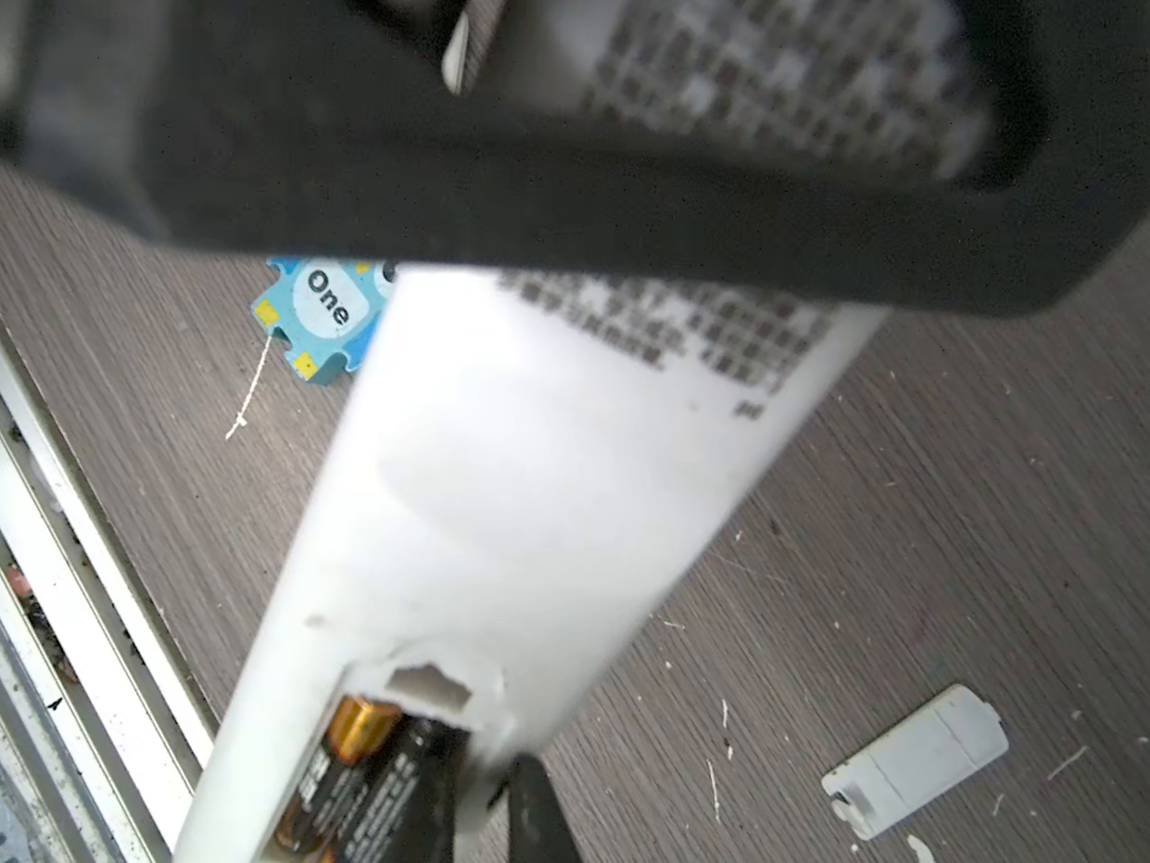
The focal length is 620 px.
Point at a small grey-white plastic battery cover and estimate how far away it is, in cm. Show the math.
Position in the image: (916, 774)
Endpoints: (834, 813), (994, 709)
Size in pixels = √((994 - 834)² + (813 - 709)²) = 191 px
Actual size ≈ 6.5 cm
Distance = focal length × actual size / size in pixels = 620 × 6.5 / 191 = 21.1 cm
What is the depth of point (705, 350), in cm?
6.2
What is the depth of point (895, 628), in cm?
22.3
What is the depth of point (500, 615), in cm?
7.8
